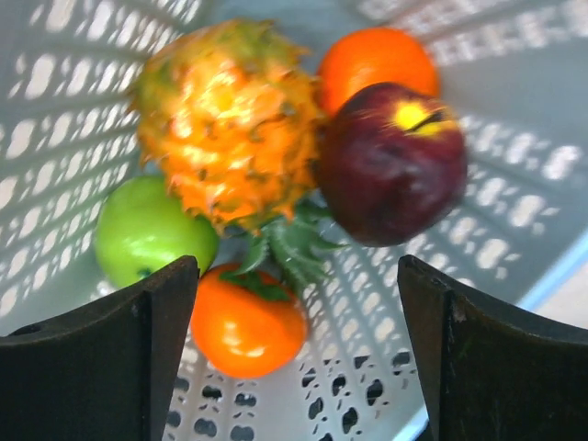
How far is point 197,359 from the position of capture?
0.251 m

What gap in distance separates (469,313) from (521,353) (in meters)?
0.021

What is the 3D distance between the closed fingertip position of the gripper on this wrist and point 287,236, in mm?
73

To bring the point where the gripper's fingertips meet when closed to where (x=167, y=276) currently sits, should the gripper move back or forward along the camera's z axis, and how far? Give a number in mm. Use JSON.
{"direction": "back", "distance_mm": 31}

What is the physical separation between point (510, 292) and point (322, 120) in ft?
0.395

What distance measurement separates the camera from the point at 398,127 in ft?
0.536

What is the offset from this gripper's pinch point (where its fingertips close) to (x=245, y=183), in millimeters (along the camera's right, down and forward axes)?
(-26, -37, 28)

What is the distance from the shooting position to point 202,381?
0.800 feet

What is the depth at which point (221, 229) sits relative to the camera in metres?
0.203

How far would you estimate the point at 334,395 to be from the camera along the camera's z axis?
0.666 feet

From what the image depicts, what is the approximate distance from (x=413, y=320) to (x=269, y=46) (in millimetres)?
136

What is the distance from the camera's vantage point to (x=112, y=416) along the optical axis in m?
0.083

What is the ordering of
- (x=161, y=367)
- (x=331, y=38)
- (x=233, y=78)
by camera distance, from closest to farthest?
(x=161, y=367), (x=233, y=78), (x=331, y=38)

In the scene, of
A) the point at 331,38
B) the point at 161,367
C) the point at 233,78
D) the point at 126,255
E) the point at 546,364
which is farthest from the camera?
the point at 331,38

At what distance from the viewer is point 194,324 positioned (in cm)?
21.8

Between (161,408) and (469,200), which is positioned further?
(469,200)

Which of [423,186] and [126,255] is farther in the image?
[126,255]

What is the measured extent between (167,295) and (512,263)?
0.415ft

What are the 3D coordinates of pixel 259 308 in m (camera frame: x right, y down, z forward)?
(-0.024, 0.049, 0.212)

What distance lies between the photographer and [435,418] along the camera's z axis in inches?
4.31

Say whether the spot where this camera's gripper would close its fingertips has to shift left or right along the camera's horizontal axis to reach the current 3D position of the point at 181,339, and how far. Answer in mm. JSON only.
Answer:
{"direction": "left", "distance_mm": 42}

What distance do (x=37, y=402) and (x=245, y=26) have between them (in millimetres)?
163

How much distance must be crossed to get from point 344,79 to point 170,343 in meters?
0.160

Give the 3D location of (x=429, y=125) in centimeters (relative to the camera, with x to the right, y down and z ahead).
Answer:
(5.9, -4.6, 16.4)

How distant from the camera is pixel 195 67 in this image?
0.158 metres

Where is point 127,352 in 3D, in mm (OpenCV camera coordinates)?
(-43, 32, 90)
